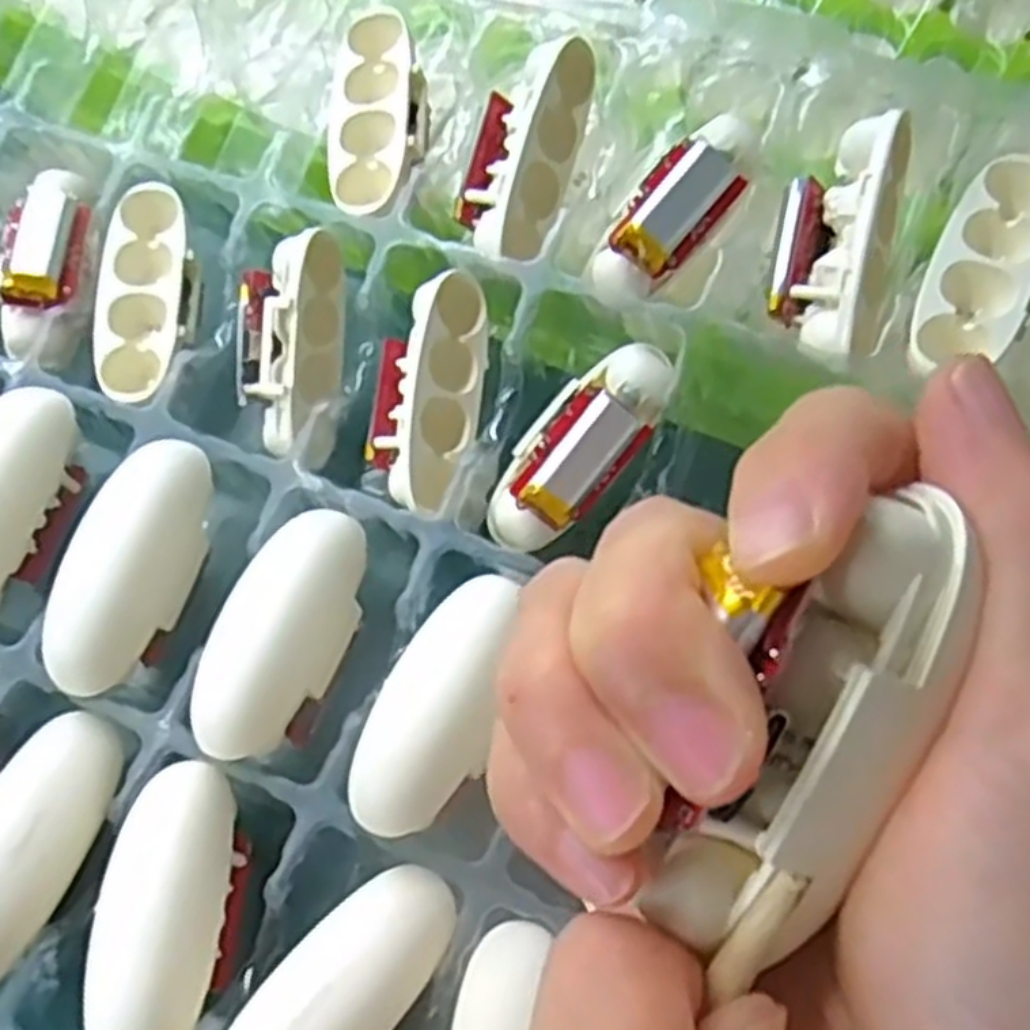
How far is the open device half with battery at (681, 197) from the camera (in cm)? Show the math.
Edges: (742, 121), (601, 298)
Physical size ≈ 5.9 cm
Size in the image = √((742 − 601)² + (298 − 121)²) = 226 px
Focal length ≈ 990 px
Distance from the camera = focal length × physical size ÷ size in the image = 990 × 5.9 ÷ 226 = 25.8 cm
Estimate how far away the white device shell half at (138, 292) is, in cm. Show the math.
Edges: (149, 182), (131, 404)
Physical size ≈ 6.4 cm
Size in the image = √((149 − 131)² + (404 − 182)²) = 223 px
Distance from the camera = focal length × physical size ÷ size in the image = 990 × 6.4 ÷ 223 = 28.4 cm
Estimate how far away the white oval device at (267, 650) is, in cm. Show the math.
Edges: (342, 513), (218, 760)
Physical size ≈ 6.9 cm
Size in the image = √((342 − 218)² + (760 − 513)²) = 276 px
Distance from the camera = focal length × physical size ÷ size in the image = 990 × 6.9 ÷ 276 = 24.8 cm
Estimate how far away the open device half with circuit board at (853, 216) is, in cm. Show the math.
Edges: (888, 110), (845, 357)
Physical size ≈ 6.3 cm
Size in the image = √((888 − 845)² + (357 − 110)²) = 251 px
Distance from the camera = focal length × physical size ÷ size in the image = 990 × 6.3 ÷ 251 = 24.8 cm
